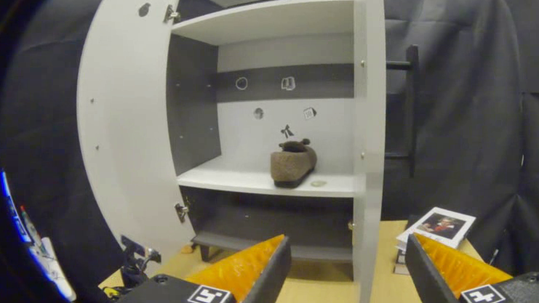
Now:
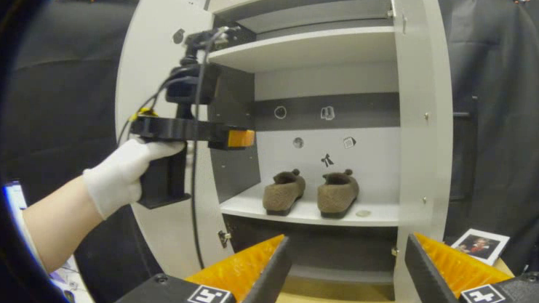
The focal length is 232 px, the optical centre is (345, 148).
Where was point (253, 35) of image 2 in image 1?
[219, 9]
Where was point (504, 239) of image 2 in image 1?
[470, 219]
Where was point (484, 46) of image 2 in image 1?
[455, 26]
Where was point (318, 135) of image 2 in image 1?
[279, 106]
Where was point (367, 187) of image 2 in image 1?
[325, 157]
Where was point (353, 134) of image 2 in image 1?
[313, 105]
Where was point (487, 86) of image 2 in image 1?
[456, 65]
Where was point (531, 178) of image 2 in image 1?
[499, 159]
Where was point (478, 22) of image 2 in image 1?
[451, 3]
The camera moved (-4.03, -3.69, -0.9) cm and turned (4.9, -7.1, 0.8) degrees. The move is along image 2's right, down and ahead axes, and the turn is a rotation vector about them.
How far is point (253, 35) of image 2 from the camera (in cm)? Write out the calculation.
In image 1: (219, 9)
Lens distortion: too large to triangulate
Estimated depth ≈ 68.4 cm
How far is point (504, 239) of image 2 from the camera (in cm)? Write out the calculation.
In image 1: (470, 219)
Lens distortion: too large to triangulate
Estimated depth ≈ 63.7 cm
